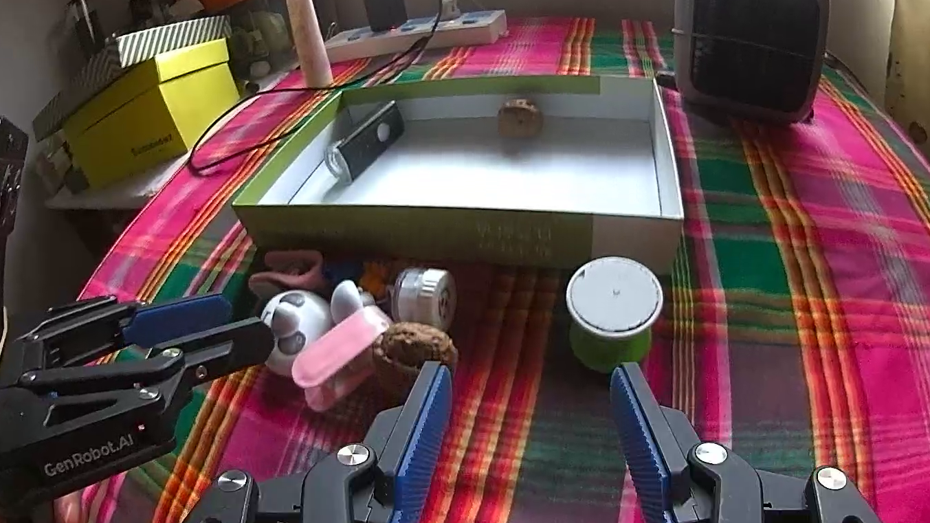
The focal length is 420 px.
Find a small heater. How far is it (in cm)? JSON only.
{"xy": [749, 8], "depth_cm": 22.0}
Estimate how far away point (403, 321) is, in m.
0.16
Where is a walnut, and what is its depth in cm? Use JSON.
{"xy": [405, 346], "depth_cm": 14.2}
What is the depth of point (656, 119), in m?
0.24
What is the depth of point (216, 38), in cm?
39.7
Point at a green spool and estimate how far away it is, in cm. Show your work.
Position in the image: (616, 299)
Endpoints: (571, 318), (661, 310)
Span in pixels = sqrt((661 - 571)**2 + (318 - 310)**2) = 90 px
True span ~ 3.1 cm
Depth = focal length * true span / span in pixels = 420 * 3.1 / 90 = 14.5 cm
